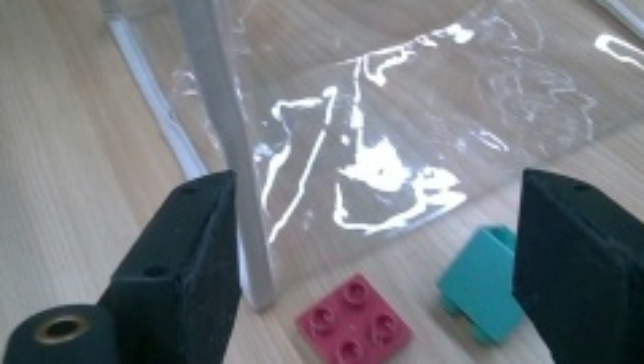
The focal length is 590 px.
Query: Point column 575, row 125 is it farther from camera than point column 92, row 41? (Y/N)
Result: N.
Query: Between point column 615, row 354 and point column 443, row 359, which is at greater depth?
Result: Point column 443, row 359.
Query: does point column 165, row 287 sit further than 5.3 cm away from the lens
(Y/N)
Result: Y.
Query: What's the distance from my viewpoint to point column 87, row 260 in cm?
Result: 24.5 cm.
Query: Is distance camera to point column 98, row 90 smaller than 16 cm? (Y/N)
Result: N.
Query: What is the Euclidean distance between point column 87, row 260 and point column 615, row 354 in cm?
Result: 21.9 cm.
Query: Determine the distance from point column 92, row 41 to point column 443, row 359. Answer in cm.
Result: 24.8 cm.
